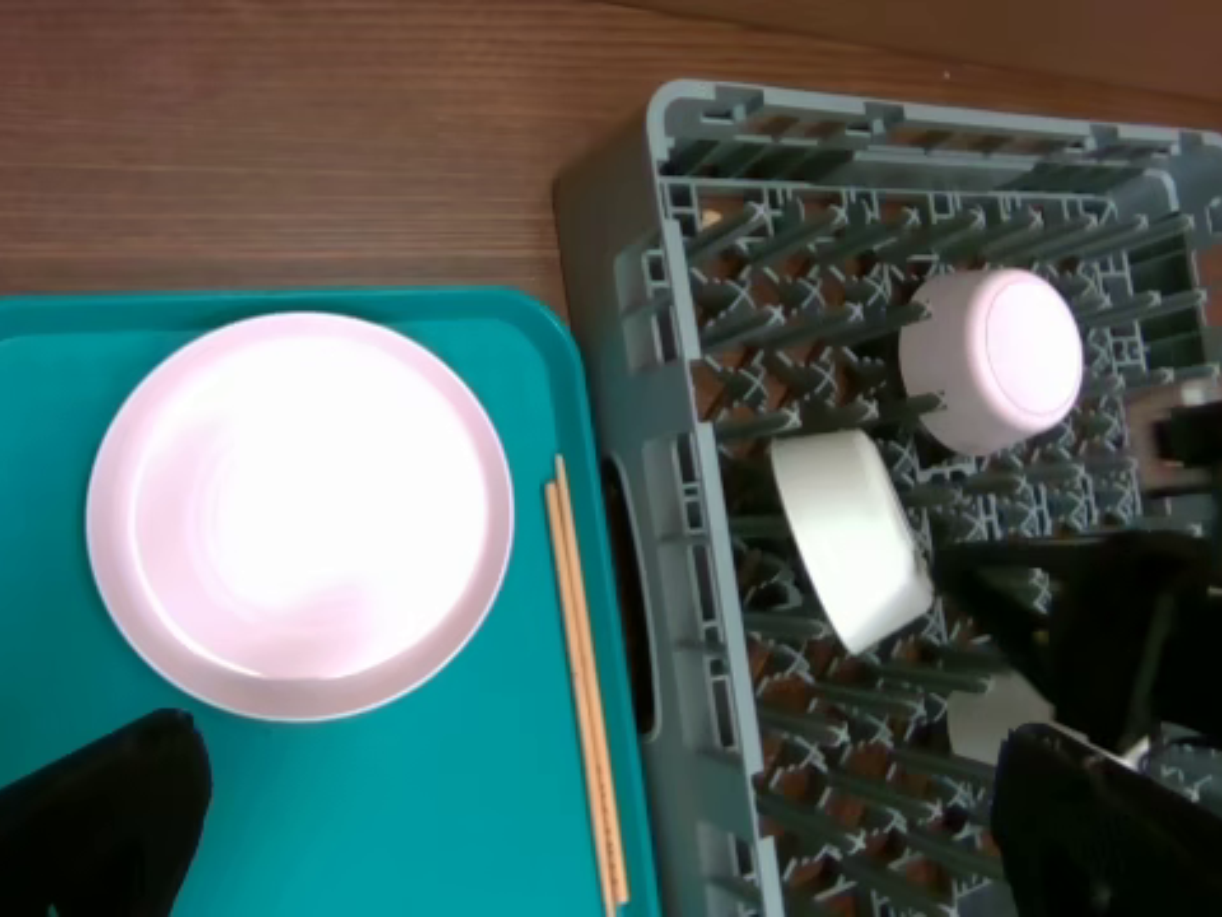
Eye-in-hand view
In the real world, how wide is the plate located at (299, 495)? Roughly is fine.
~186 mm
